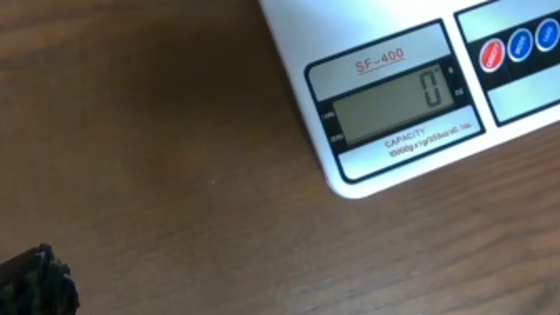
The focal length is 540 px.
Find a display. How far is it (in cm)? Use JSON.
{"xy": [387, 105], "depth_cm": 23.8}
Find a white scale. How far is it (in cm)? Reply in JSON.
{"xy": [449, 44], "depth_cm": 24.4}
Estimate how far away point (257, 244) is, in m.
0.239
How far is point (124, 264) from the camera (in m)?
0.234
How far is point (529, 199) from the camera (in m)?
0.249
